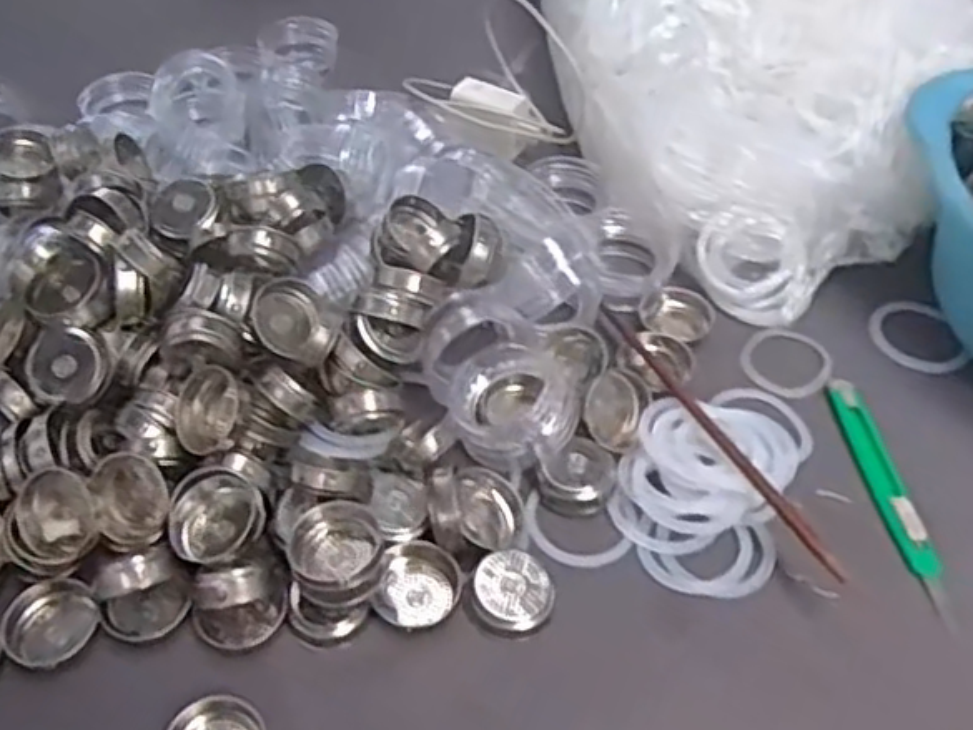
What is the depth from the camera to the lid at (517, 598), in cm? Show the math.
Edges: (511, 548), (511, 638)
Actual size across the view ≈ 4.4 cm
Size in pixels = 638 - 548 = 90 px
Focal length ≈ 1000 px
Depth = focal length · actual size / size in pixels = 1000 · 4.4 / 90 = 48.9 cm
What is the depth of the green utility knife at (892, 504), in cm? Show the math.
Edges: (833, 379), (953, 629)
Actual size across the view ≈ 14.8 cm
Size in pixels = √((953 - 833)² + (629 - 379)²) = 277 px
Depth = focal length · actual size / size in pixels = 1000 · 14.8 / 277 = 53.4 cm
